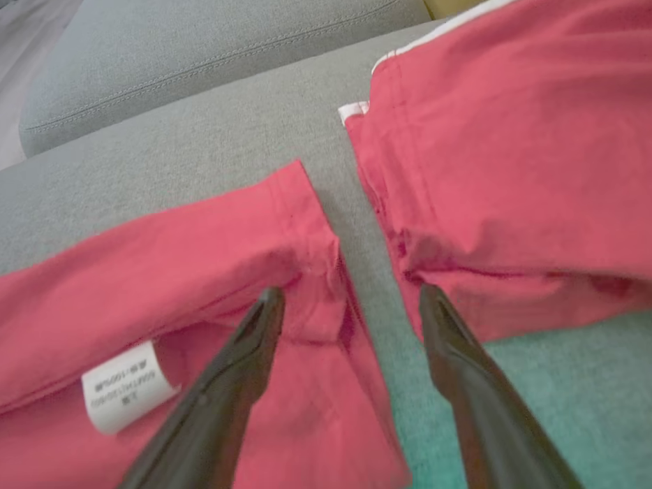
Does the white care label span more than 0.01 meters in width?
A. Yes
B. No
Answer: A.
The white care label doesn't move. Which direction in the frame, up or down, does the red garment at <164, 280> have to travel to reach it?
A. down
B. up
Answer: A.
